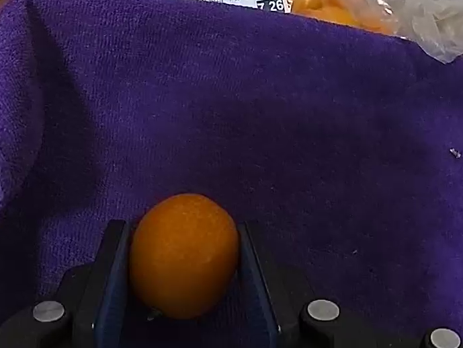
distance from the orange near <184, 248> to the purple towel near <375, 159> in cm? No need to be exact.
Looks like 11 centimeters.

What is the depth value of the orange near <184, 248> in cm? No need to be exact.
I'd estimate 10 centimeters.

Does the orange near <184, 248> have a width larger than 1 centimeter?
Yes

